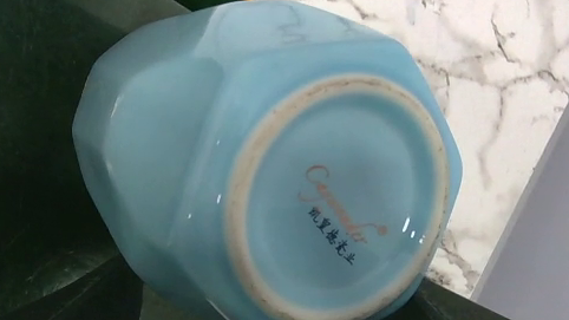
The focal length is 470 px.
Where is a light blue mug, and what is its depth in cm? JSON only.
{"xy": [270, 195], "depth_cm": 8.1}
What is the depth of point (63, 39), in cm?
15.6
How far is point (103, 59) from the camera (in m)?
0.153
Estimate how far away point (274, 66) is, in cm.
7.7
